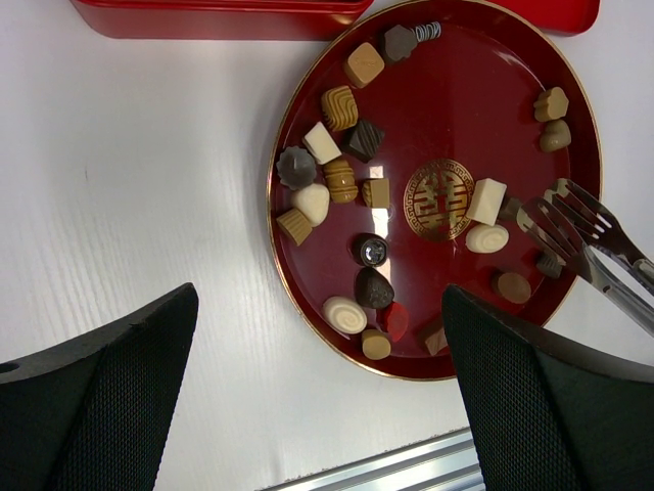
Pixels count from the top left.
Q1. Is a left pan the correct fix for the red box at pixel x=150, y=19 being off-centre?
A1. yes

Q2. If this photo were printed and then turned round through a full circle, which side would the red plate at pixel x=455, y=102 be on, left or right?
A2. right

